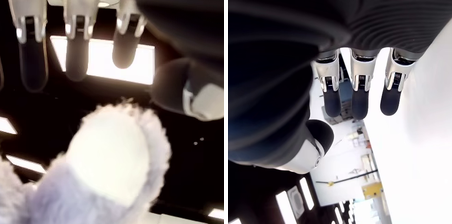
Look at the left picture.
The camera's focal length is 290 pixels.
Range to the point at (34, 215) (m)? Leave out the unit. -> 0.098
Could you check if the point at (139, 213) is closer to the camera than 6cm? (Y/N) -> N
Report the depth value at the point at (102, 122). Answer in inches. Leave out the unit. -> 4.0
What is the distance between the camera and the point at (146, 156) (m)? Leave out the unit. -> 0.097
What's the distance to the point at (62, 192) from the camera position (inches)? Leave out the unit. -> 3.7
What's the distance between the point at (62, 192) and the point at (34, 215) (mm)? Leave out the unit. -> 16
